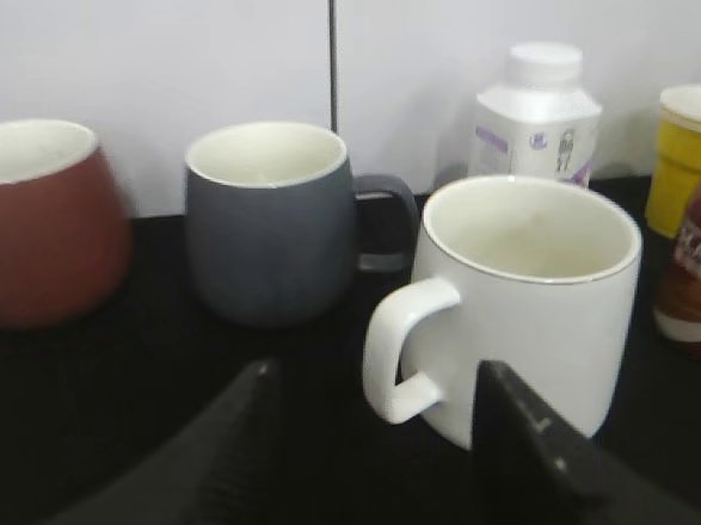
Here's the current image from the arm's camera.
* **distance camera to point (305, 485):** 22.4cm
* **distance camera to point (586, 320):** 19.8cm
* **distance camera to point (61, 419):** 25.5cm
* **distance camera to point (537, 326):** 19.7cm
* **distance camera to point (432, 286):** 20.5cm
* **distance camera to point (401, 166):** 40.6cm
